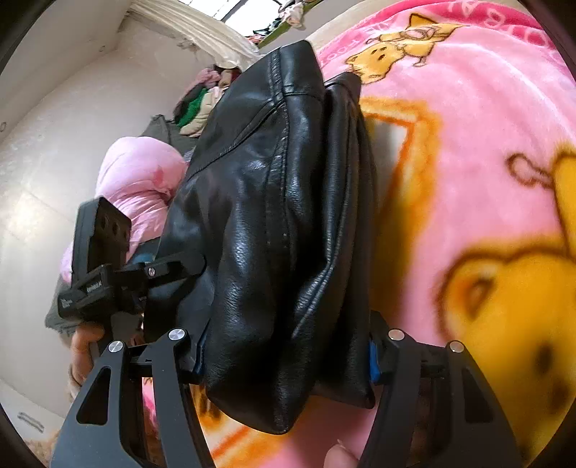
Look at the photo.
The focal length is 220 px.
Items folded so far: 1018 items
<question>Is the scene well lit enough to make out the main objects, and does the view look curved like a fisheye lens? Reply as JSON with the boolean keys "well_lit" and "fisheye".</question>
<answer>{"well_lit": true, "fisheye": true}</answer>
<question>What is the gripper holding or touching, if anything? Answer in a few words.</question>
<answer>A shiny black garment or cloth</answer>
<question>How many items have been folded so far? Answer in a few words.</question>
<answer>1018 items</answer>
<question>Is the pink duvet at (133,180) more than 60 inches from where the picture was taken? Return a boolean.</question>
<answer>False</answer>
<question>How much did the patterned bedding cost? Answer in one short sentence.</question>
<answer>I can't tell its price from a photo.</answer>
